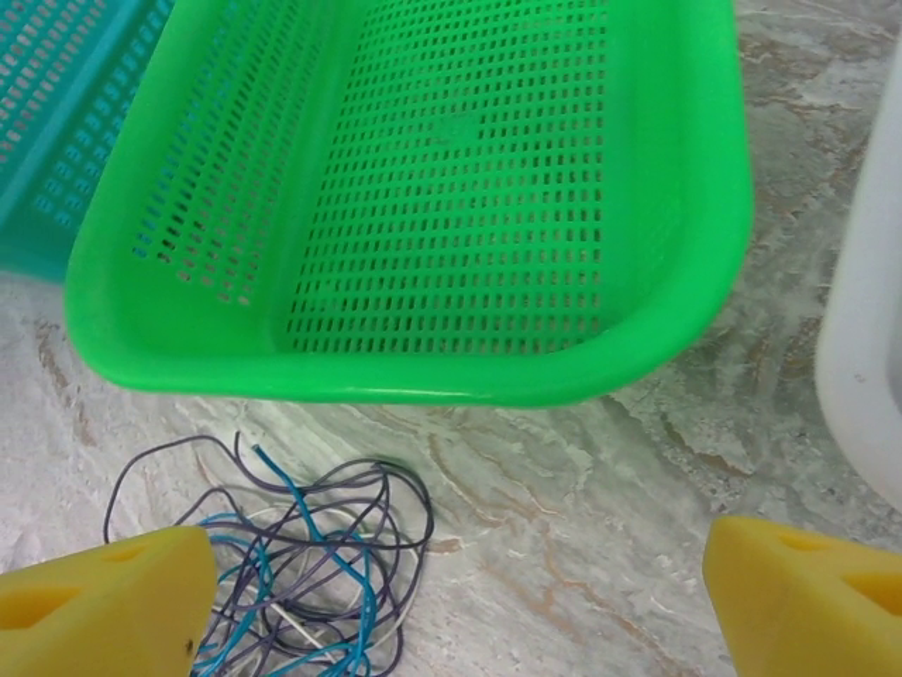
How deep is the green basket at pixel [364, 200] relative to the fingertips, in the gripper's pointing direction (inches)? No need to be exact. Something like 10 in.
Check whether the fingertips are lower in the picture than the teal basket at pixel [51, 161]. Yep.
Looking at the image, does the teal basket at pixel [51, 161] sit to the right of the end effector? Nope.
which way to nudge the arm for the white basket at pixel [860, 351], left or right Right.
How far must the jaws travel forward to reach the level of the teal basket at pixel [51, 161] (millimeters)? About 211 mm along the axis.
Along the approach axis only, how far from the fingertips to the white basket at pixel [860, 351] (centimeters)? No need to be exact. Around 4 cm forward.
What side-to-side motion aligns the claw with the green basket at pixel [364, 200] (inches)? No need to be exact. 2 in left.
